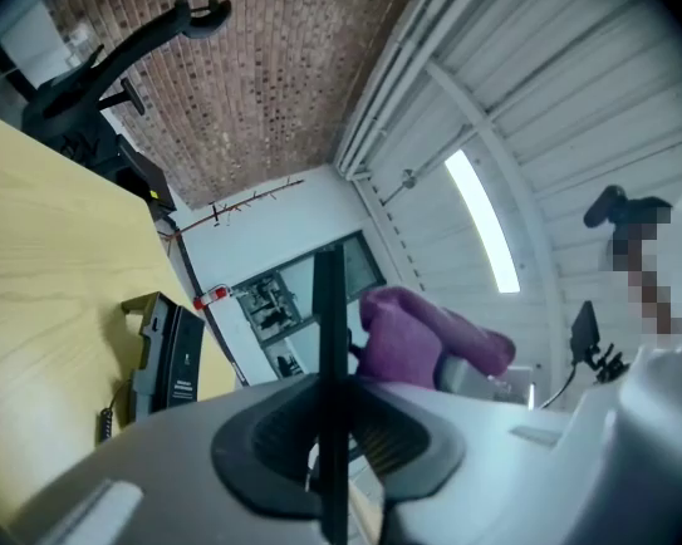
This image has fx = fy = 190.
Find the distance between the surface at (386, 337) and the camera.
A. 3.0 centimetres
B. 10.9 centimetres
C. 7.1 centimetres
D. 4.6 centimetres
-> B
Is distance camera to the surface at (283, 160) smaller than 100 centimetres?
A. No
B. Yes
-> A
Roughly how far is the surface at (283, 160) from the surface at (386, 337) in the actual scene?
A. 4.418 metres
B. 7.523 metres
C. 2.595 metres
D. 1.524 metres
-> C
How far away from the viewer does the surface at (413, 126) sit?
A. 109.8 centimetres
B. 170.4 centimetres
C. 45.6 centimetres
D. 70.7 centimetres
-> B
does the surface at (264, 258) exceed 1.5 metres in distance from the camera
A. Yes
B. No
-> A
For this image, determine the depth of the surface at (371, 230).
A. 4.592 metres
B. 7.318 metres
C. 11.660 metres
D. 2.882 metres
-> D
